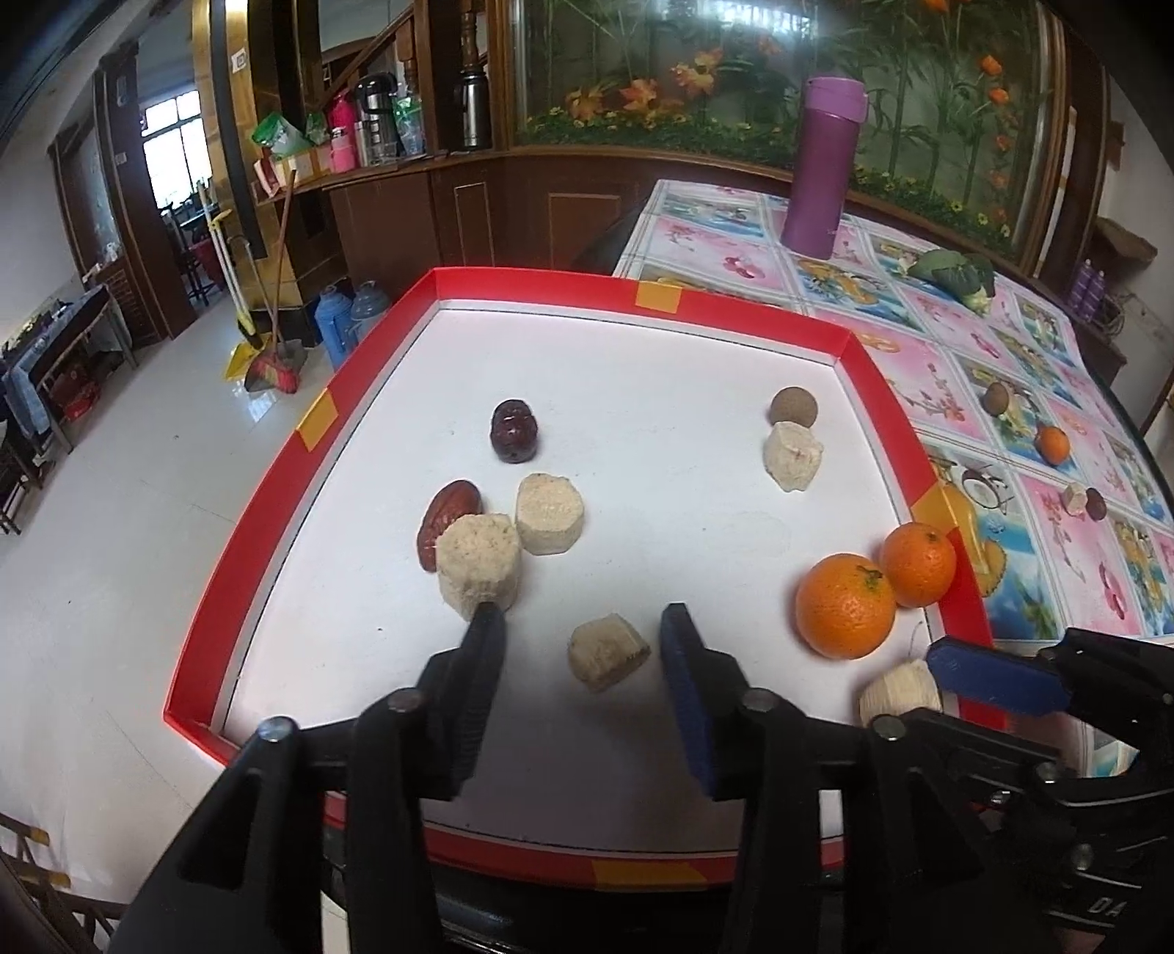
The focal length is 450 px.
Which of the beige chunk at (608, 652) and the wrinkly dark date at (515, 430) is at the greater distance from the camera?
The wrinkly dark date
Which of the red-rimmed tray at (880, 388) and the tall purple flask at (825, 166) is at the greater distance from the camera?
The tall purple flask
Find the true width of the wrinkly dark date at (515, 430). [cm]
2 cm
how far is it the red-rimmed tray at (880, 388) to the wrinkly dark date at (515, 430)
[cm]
19 cm
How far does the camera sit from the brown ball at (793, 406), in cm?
19 cm
